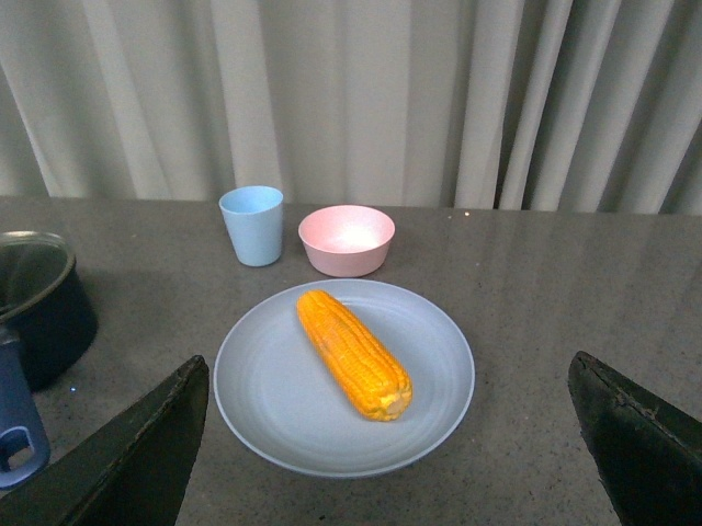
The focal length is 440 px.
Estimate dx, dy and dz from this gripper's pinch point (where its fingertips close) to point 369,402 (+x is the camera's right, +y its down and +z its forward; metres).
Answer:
(0.006, 0.081, 0.236)

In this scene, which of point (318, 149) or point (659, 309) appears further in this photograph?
point (318, 149)

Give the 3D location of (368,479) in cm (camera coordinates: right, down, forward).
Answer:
(1.2, 15.7, 32.3)

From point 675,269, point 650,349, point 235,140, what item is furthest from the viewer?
point 235,140

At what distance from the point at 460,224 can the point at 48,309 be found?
525 millimetres

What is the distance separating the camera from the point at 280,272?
0.55m

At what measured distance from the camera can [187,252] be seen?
0.59 m

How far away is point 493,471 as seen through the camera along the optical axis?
327mm

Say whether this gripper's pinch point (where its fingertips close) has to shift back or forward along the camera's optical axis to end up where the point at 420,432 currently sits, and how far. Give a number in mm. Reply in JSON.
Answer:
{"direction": "forward", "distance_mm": 245}

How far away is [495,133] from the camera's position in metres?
0.61

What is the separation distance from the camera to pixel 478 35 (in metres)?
0.56

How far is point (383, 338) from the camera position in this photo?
1.435 ft

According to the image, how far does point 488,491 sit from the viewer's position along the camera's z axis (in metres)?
0.32

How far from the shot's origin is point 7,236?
463 mm

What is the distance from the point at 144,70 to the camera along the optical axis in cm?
61.1

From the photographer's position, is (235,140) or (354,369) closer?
(354,369)

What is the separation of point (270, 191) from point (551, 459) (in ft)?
1.40

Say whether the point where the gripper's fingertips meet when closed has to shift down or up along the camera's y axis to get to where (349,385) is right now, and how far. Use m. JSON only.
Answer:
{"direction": "down", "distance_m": 0.071}

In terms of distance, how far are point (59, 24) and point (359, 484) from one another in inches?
28.59

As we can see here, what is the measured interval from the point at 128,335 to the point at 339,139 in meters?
0.41

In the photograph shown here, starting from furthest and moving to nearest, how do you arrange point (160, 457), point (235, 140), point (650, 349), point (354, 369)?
point (235, 140) → point (650, 349) → point (354, 369) → point (160, 457)

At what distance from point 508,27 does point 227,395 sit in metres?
0.53

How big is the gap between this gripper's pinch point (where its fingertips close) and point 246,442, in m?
0.26

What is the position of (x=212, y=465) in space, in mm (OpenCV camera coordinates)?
(-106, 151, 332)

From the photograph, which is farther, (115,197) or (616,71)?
(115,197)

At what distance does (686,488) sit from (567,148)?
642mm

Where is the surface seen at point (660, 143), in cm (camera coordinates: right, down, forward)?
(45.0, -18.2, 62.9)
